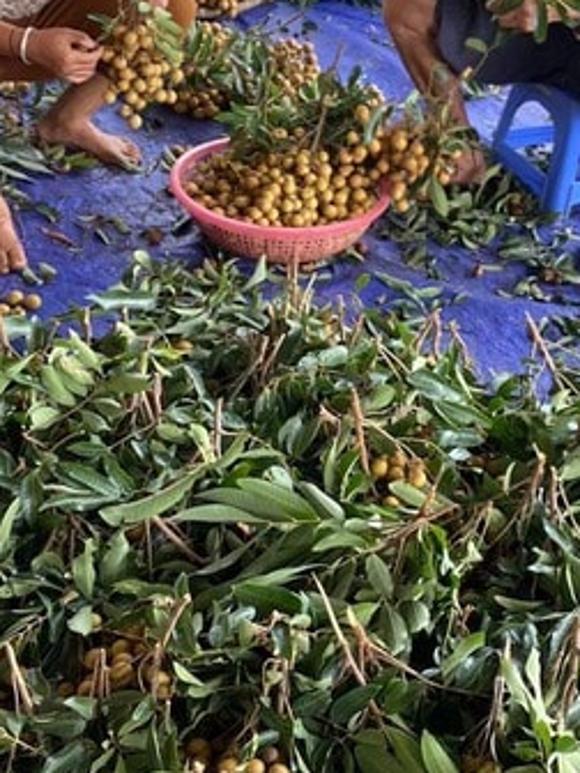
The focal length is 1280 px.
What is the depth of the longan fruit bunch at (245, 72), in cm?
319.1
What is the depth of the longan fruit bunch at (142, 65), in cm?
267.8
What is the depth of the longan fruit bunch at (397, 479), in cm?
169.7
